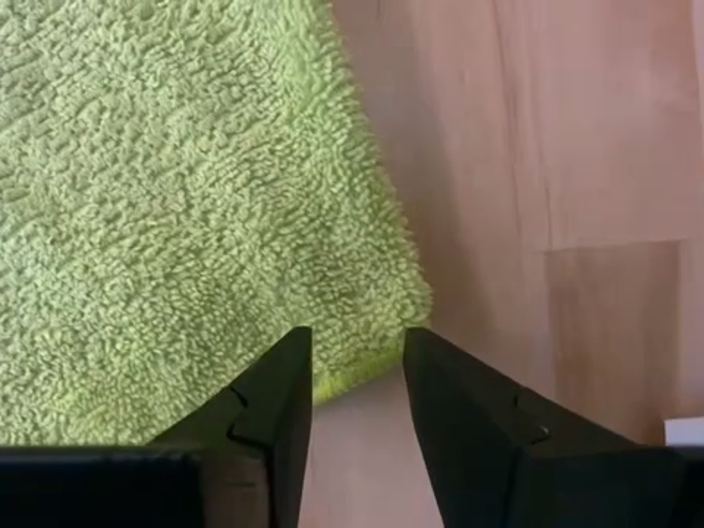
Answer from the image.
(1) Could you estimate how far the spot at [134, 298] is from the camera? Give it in centimetres. Format: JSON
Solution: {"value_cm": 12.1}
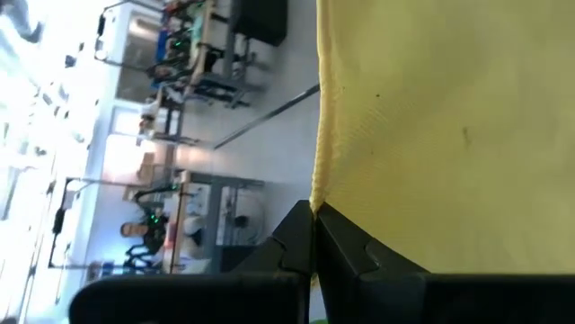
(2) Could you estimate how far the spot at [189, 31] is from the camera? Give it in centimetres. Format: JSON
Solution: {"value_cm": 345.2}
